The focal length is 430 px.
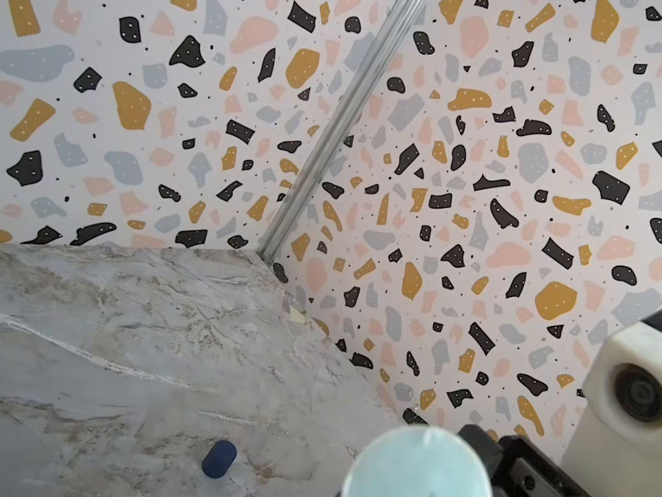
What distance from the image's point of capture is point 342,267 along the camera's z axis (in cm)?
84.4

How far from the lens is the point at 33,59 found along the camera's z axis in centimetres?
52.0

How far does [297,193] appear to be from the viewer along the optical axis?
2.864 feet

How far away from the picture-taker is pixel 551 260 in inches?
24.85

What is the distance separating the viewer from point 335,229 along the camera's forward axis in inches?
33.56

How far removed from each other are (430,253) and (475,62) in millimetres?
312

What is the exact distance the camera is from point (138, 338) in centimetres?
56.5

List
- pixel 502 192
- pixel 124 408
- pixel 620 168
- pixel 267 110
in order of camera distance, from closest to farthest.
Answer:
1. pixel 124 408
2. pixel 620 168
3. pixel 502 192
4. pixel 267 110

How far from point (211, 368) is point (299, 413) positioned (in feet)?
0.41

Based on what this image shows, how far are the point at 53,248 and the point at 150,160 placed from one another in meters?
0.15

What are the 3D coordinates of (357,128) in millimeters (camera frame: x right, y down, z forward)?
(57, -208, 825)

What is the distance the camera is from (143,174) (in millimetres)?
673

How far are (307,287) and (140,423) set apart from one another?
1.479 ft

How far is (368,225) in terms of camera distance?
813 millimetres

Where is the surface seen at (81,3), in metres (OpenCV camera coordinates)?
(-0.239, -0.228, 0.514)

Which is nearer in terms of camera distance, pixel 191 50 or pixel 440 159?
pixel 191 50

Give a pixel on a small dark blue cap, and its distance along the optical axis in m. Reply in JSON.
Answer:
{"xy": [219, 460], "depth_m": 0.454}

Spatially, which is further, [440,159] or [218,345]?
[440,159]
